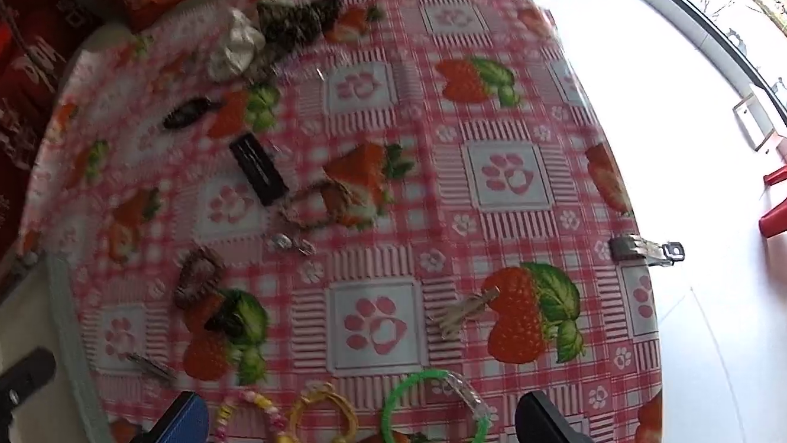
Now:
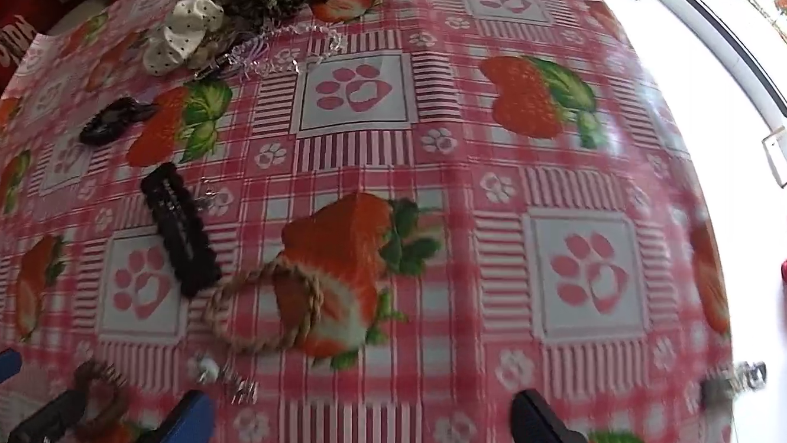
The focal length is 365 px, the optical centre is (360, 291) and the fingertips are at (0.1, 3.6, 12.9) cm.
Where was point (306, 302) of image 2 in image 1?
[342, 198]
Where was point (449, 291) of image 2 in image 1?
[421, 186]
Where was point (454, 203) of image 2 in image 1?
[420, 143]
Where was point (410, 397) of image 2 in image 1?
[404, 242]
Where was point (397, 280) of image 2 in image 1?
[391, 183]
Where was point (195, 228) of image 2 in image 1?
[269, 167]
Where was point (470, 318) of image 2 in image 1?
[434, 199]
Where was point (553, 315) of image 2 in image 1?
[484, 196]
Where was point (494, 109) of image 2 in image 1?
[444, 91]
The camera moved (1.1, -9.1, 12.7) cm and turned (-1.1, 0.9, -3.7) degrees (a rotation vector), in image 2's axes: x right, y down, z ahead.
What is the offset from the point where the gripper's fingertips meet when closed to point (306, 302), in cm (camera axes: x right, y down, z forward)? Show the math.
In image 1: (342, 198)
Lens distortion: small
With the camera's turn undone = (342, 198) rotated by (1.1, -0.9, 3.7) degrees = (342, 189)
Parallax in y = 189 - 302 = -113 px
Pixels from centre = 189 - 291 = -102 px
Depth = (focal length · move down - pixels from centre · move ahead) / parallax = (365 · (-9.1) - (-102) · 12.7) / (-113) = (-3321.5 - (-1295.4)) / (-113) = -2026.1 / (-113) = 17.9 cm
Right of the camera = (x - centre x) · depth / focal length = (306 - 360) · 17.9 / 365 = -2.6 cm
Down from the camera = (y - centre y) · depth / focal length = (302 - 291) · 17.9 / 365 = 0.5 cm
From the fingertips = (right, down, depth) - fingertips = (-2.6, 0.5, 17.9) - (0.1, 3.6, 12.9) = (-2.7, -3.1, 5.0) cm
Between the fingers? no
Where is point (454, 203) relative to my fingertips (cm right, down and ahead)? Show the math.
In image 1: (420, 143)
Lens distortion: too large to triangulate
Depth by eye ≈ 17.8 cm
Right of the camera ≈ 4.8 cm
Down from the camera ≈ -4.5 cm
From the fingertips = (right, down, depth) - fingertips = (4.8, -4.5, 17.8) - (0.1, 3.6, 12.9) = (4.7, -8.1, 4.9) cm
Between the fingers? no
